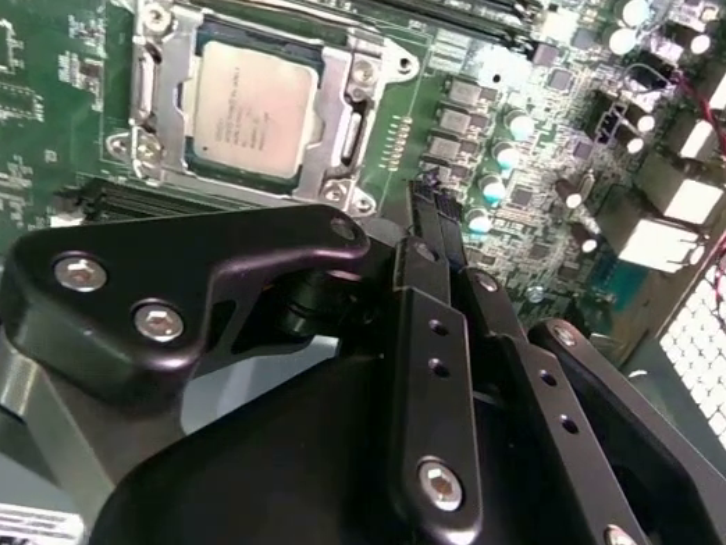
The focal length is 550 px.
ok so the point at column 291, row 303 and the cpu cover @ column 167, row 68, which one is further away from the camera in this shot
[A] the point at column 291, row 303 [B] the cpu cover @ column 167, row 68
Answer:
B
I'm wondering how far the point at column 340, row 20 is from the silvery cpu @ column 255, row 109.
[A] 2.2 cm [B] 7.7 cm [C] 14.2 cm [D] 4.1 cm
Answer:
D
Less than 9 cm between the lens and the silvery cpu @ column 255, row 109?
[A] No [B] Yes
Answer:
A
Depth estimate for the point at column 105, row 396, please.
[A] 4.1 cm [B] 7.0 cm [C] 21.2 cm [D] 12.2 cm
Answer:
B
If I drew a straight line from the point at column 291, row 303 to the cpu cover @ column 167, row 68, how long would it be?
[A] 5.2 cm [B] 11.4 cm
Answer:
B
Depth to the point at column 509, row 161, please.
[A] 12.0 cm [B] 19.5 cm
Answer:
B
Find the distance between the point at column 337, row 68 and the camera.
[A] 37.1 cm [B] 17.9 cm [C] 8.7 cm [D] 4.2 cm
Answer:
B
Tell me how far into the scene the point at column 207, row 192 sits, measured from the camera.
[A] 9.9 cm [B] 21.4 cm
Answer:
B
